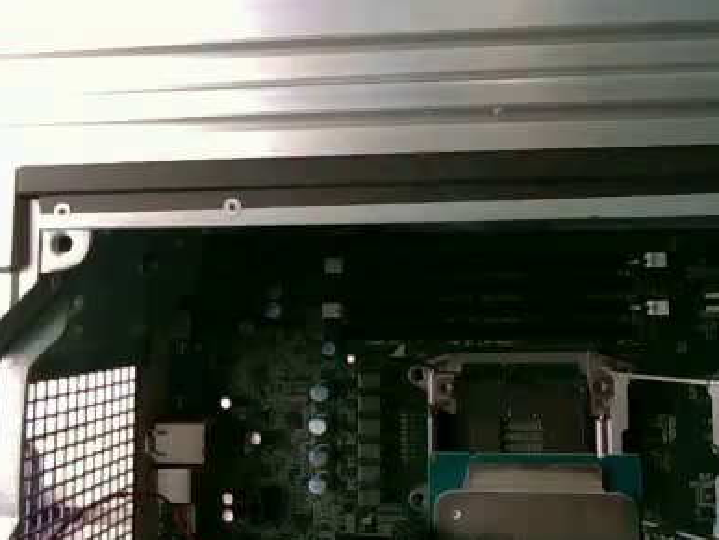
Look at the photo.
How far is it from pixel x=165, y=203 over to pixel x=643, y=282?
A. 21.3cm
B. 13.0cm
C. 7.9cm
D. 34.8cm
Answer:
A. 21.3cm
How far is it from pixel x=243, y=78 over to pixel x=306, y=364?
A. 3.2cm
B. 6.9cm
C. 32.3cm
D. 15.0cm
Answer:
D. 15.0cm
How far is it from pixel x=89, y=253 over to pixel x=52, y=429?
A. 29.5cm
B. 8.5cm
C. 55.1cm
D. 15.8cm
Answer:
B. 8.5cm
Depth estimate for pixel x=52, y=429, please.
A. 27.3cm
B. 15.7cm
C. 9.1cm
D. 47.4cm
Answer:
A. 27.3cm
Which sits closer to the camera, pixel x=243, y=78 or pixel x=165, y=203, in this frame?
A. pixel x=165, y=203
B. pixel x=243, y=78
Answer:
A. pixel x=165, y=203
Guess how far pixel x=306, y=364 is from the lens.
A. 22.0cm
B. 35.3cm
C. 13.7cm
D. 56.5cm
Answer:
B. 35.3cm
